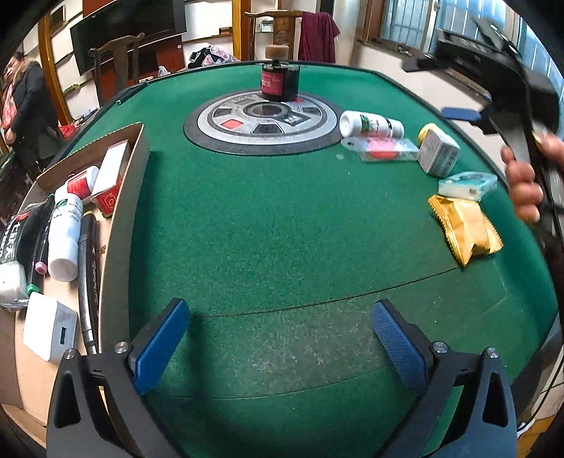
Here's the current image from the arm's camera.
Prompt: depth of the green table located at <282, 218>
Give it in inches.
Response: About 6.2 in.

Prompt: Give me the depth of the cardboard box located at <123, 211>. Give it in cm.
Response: About 12.5 cm.

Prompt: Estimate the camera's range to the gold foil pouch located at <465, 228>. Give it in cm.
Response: About 12.9 cm.

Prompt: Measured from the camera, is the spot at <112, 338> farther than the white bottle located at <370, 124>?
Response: No.

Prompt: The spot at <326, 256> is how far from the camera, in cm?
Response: About 14.0 cm.

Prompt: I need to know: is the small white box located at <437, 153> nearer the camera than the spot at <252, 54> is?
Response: Yes.

